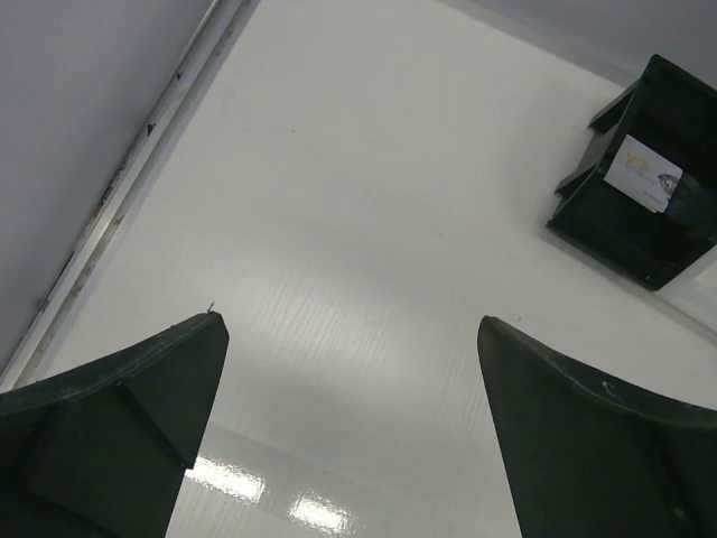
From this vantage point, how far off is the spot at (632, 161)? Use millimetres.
449 mm
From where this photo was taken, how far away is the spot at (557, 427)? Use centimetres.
8.7 cm
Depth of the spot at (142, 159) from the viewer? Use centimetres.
42.2 cm
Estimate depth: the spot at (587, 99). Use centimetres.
47.7 cm
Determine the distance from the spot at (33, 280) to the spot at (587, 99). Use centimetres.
58.4 cm
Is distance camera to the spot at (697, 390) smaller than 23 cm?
No
